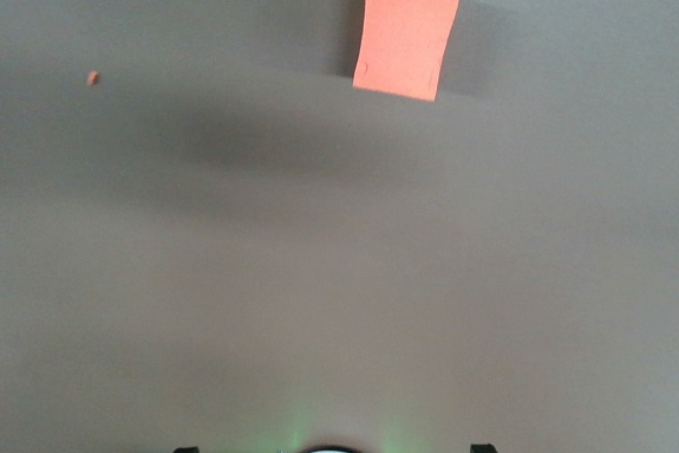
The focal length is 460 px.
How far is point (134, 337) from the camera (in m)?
0.577
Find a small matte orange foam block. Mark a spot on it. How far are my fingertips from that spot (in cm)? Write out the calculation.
Where the fingertips would meet: pixel (336, 452), depth: about 16.4 cm
Small matte orange foam block: pixel (406, 32), depth: about 30.0 cm
Ahead = object depth - fingertip depth = 30.0 - 16.4 = 13.6 cm
Right of the fingertips: about 3.7 cm
Down from the fingertips: about -22.7 cm
Total distance = sqrt(ahead^2 + right^2 + down^2) = sqrt(13.6^2 + 3.7^2 + (-22.7)^2) = 26.7 cm
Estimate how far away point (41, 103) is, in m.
0.405
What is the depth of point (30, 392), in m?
0.665
